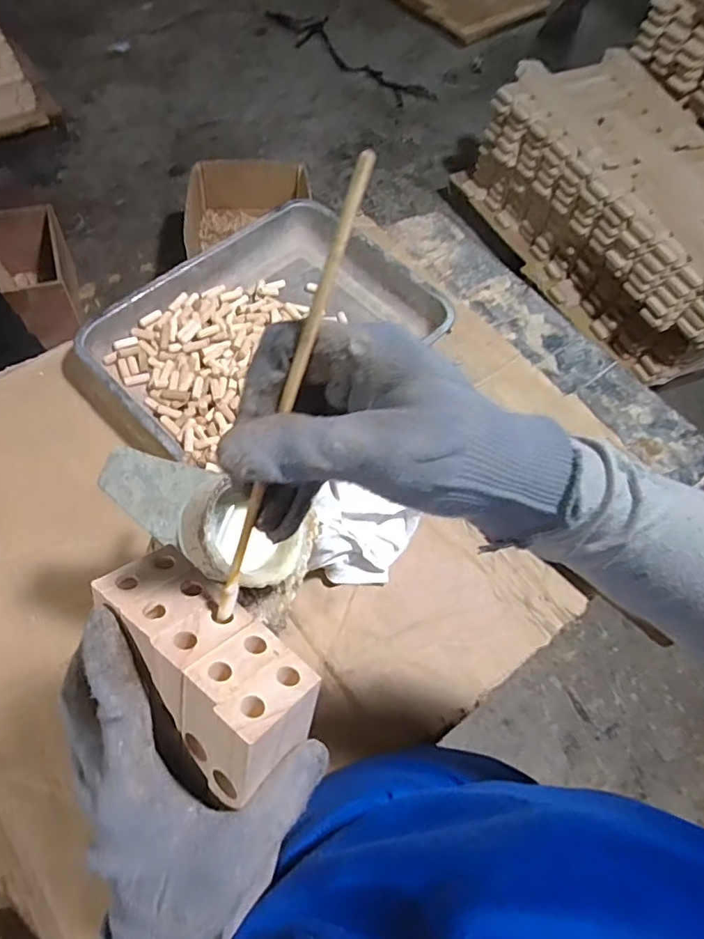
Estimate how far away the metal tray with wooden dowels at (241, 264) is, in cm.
66.8
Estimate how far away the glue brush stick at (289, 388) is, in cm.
19.9
